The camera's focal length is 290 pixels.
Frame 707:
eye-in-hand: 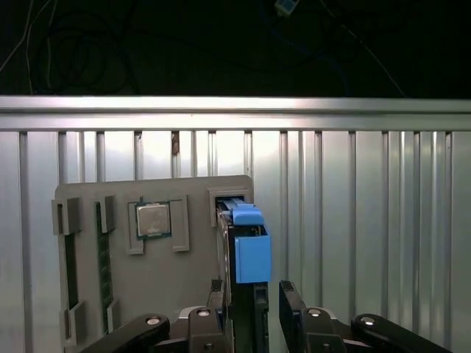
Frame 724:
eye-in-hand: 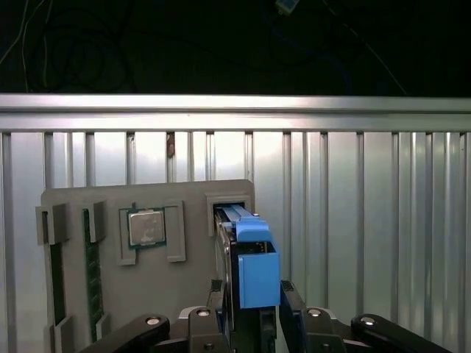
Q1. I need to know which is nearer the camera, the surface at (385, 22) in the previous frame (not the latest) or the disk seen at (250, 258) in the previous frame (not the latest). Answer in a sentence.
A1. When the surface at (385, 22) in the previous frame (not the latest) and the disk seen at (250, 258) in the previous frame (not the latest) are compared by distance to the camera, the closer is the disk seen at (250, 258) in the previous frame (not the latest).

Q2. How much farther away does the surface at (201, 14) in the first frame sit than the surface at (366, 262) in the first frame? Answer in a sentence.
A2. The distance from the camera to the surface at (201, 14) in the first frame exceeds that to the surface at (366, 262) in the first frame by 75.4 cm.

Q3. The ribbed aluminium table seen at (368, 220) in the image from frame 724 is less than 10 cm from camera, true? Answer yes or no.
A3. No.

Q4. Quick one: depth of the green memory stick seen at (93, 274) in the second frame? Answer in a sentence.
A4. The estimated depth of the green memory stick seen at (93, 274) in the second frame from the camera is 26.5 cm.

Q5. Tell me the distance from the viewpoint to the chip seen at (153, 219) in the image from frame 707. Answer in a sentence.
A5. The chip seen at (153, 219) in the image from frame 707 lies at roughly 29.6 cm from the camera.

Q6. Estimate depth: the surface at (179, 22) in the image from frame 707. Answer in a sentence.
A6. The depth of the surface at (179, 22) in the image from frame 707 is 108.2 cm.

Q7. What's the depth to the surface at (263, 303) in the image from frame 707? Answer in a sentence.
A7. The z-distance from the camera to the surface at (263, 303) in the image from frame 707 is 16.7 cm.

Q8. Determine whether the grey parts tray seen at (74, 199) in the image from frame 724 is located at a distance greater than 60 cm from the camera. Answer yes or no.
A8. No.

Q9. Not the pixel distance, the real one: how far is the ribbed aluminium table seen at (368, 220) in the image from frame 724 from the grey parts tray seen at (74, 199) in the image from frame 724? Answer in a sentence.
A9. The actual distance between the ribbed aluminium table seen at (368, 220) in the image from frame 724 and the grey parts tray seen at (74, 199) in the image from frame 724 is close to 29.8 cm.

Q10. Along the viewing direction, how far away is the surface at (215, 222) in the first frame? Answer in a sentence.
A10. The surface at (215, 222) in the first frame sits 28.9 cm from the camera.

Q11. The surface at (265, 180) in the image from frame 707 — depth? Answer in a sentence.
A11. Seen from the camera, the surface at (265, 180) in the image from frame 707 lies at a depth of 32.2 cm.

